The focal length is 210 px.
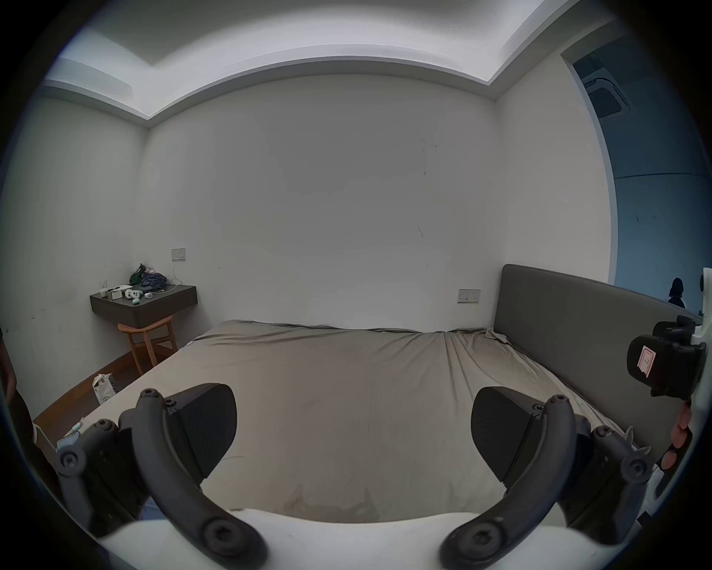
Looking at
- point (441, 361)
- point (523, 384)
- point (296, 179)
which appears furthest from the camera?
point (296, 179)

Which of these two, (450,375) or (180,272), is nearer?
(450,375)

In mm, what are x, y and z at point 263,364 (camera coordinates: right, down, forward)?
(-436, 368, 882)

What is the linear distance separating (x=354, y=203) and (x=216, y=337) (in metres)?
1.17

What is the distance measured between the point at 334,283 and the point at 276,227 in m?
0.52

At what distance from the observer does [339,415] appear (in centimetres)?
62.4

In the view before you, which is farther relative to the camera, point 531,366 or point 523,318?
point 523,318

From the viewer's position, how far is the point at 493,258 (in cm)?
127.7

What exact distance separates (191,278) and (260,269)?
25.56 inches

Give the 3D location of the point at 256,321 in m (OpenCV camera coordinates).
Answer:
(-0.709, 0.250, 1.373)

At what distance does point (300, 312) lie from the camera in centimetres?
135.8

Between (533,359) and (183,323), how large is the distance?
8.349 ft

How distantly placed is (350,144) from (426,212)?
0.65 metres

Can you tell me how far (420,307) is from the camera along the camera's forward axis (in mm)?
1348

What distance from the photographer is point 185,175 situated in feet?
3.78

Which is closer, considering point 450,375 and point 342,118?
point 450,375

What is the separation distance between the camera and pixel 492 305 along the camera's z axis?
1.34 m

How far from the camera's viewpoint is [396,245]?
1270mm

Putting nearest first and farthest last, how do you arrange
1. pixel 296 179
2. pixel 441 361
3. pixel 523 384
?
pixel 523 384
pixel 441 361
pixel 296 179

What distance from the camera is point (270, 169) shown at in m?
1.17

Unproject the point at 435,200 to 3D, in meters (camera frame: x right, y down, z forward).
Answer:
(0.503, -0.544, 1.210)

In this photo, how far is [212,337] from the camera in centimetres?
106.1

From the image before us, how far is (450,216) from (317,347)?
44.87 inches
